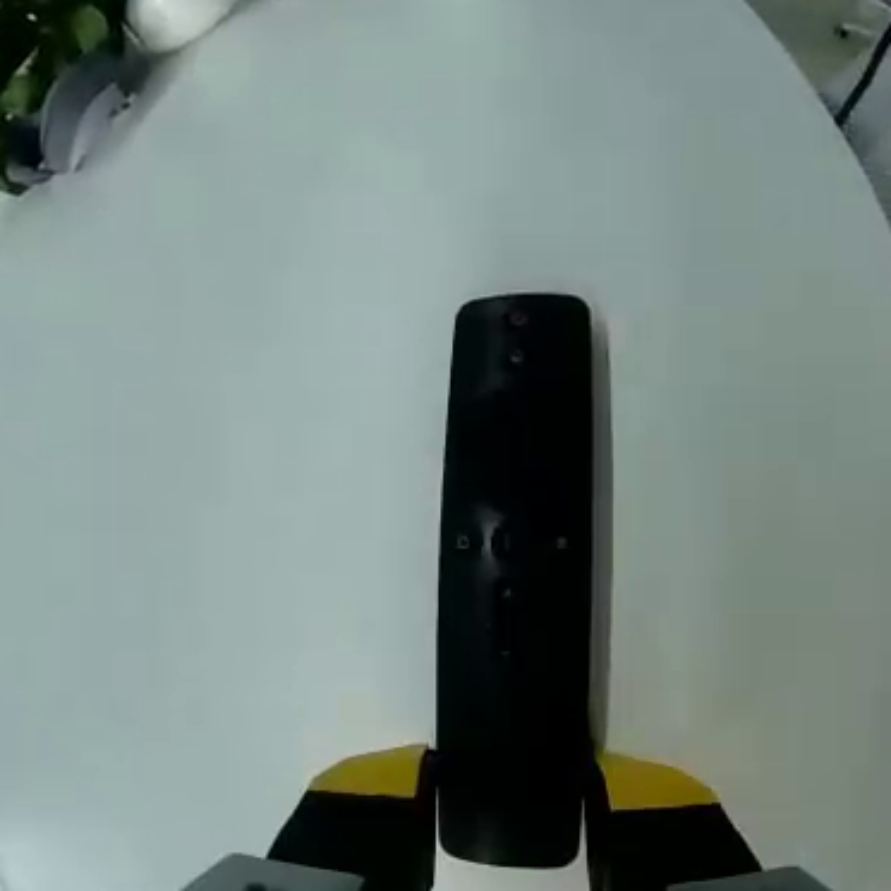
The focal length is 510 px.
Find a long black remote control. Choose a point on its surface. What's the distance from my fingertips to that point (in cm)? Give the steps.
Where the fingertips would meet: pixel (506, 690), depth: about 12.4 cm
Long black remote control: pixel (516, 537), depth: about 11.5 cm
Ahead = object depth - fingertip depth = 11.5 - 12.4 = -0.9 cm
Right of the fingertips: about 0.3 cm
Down from the fingertips: about -4.1 cm
Total distance = sqrt(ahead^2 + right^2 + down^2) = sqrt((-0.9)^2 + 0.3^2 + (-4.1)^2) = 4.2 cm
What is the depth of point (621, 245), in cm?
14.9
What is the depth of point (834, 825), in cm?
11.0
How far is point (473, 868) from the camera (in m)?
0.125
